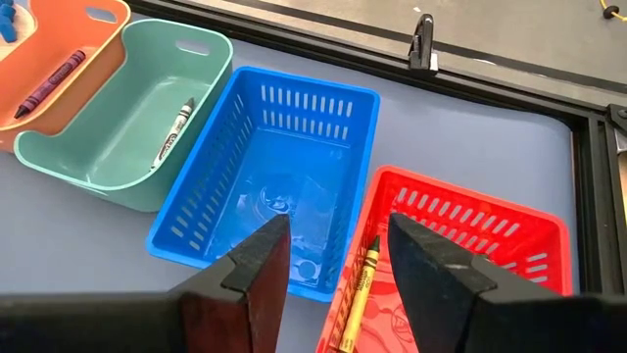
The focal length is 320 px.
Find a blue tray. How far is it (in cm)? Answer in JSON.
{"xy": [279, 168], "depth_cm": 26.5}
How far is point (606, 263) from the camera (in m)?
0.219
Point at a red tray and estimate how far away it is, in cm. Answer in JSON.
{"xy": [470, 235], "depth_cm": 21.6}
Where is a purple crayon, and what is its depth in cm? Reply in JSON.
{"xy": [49, 83], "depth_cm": 29.2}
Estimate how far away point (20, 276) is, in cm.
22.2
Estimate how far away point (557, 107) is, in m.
0.288
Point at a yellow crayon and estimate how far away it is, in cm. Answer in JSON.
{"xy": [361, 292], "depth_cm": 20.7}
